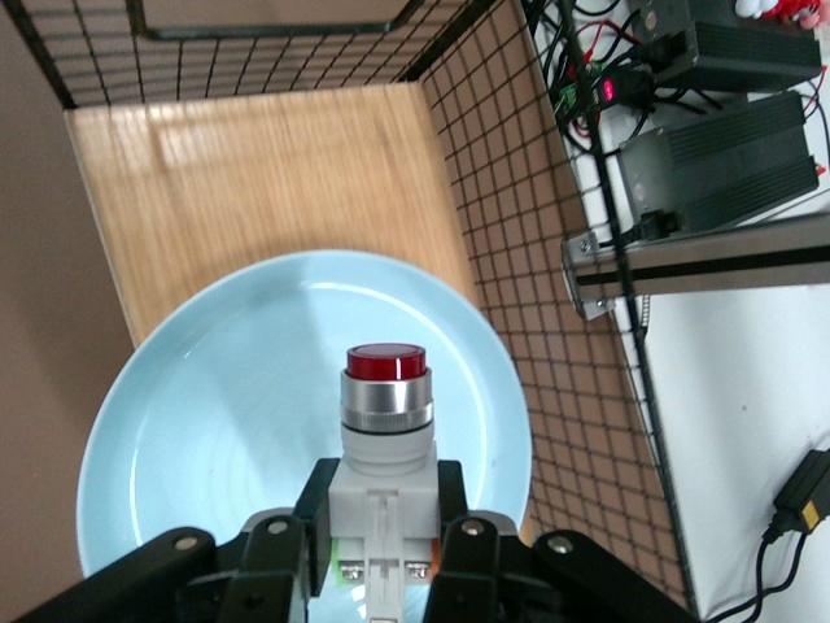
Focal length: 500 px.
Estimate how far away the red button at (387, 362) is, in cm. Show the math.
True size ≈ 2.2 cm
Opposite edges: (348, 362), (424, 362)
Size in pixels = 424 - 348 = 76 px
Depth = focal length * true size / size in pixels = 500 * 2.2 / 76 = 14.5 cm
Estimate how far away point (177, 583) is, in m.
0.10
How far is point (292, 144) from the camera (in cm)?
21.4
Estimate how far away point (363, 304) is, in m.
0.22
